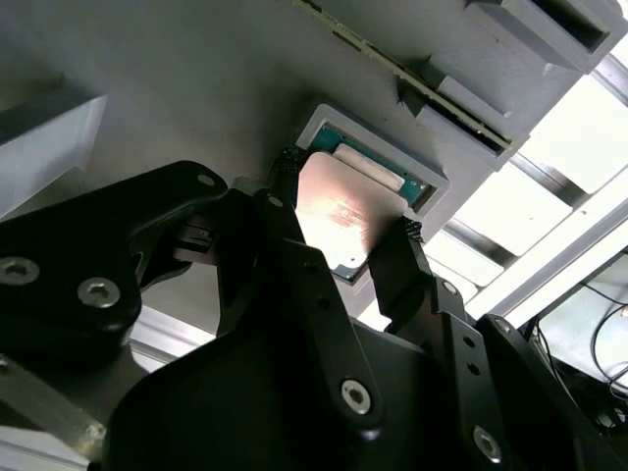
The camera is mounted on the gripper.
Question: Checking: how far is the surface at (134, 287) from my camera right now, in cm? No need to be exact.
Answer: 7 cm.

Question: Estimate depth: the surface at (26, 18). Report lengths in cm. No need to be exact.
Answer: 13 cm.

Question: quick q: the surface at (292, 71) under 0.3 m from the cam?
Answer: Yes.

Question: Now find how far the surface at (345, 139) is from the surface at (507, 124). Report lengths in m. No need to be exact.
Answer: 0.05 m.

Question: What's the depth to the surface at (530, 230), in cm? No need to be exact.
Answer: 18 cm.

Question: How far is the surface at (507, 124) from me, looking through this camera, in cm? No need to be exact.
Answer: 12 cm.

